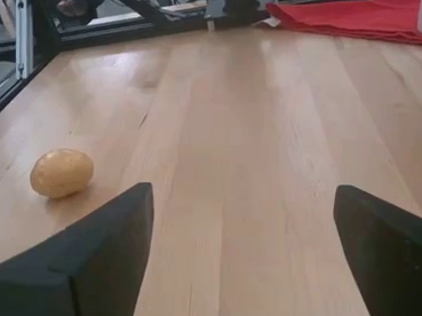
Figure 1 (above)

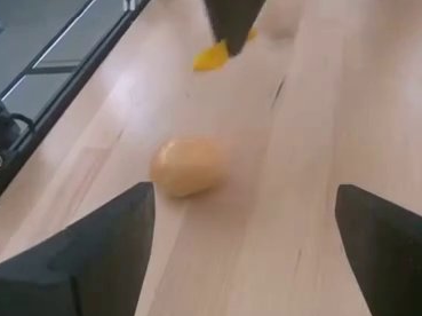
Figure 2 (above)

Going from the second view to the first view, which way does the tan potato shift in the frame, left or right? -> left
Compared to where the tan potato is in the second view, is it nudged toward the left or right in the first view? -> left
